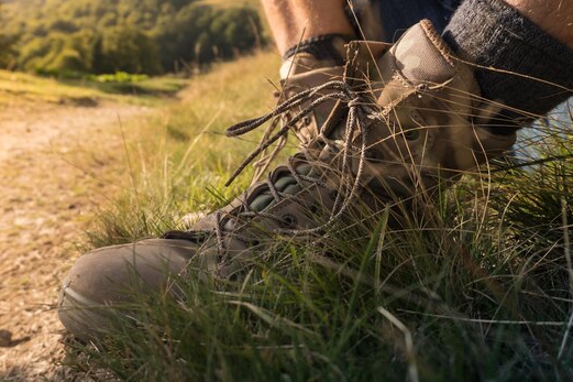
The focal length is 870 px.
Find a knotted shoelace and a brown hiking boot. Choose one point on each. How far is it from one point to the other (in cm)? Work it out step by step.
Knotted shoelace: at (305, 157), depth ≈ 57.0 cm
Brown hiking boot: at (320, 179), depth ≈ 53.7 cm
Gap across the image ≈ 1.5 cm
Depth gap = 57.0 − 53.7 = 3.3 cm
Total distance = √(gap across the image² + depth gap²) = √(1.5² + 3.3²) = 3.6 cm
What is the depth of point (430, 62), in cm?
51.3
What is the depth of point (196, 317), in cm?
42.9
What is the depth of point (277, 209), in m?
0.535
